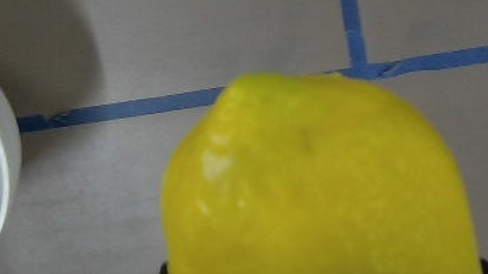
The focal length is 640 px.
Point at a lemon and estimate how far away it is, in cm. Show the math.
Location: (321, 245)
Edges: (164, 232), (472, 232)
Apparent span = 472 - 164 = 308 px
Actual span ≈ 6.2 cm
Depth = focal length * actual span / apparent span = 640 * 6.2 / 308 = 12.9 cm
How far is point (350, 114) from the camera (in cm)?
12.5
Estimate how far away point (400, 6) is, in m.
0.365
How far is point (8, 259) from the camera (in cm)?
40.6
